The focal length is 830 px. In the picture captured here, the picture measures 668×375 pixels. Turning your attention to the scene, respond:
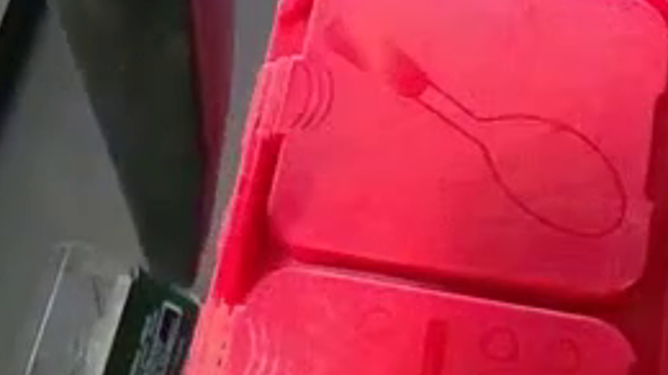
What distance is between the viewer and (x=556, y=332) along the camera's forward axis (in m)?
0.075

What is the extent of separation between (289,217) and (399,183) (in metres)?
0.011

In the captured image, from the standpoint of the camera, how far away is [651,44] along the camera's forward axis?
0.084 meters

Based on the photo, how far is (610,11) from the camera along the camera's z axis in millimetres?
86

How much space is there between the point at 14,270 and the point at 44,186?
0.129 ft

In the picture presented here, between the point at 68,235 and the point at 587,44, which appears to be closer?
the point at 587,44

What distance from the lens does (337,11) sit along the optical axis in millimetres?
87

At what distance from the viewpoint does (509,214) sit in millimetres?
78

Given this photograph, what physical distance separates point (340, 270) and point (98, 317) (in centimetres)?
19.4

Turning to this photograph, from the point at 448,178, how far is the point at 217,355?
2.7 centimetres

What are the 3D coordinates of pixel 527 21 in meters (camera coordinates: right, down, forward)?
(0.019, -0.016, 0.085)

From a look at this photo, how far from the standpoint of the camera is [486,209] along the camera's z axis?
0.258 ft

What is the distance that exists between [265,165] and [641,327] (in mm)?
38

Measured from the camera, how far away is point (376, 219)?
7.9 centimetres

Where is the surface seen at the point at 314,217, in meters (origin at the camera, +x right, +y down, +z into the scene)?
(-0.002, 0.003, 0.079)

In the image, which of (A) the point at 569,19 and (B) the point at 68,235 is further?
(B) the point at 68,235

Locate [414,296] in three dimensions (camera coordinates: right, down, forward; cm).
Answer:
(0.7, 1.0, 7.6)

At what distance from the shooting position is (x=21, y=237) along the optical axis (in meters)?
0.356

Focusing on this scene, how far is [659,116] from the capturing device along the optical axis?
82 millimetres
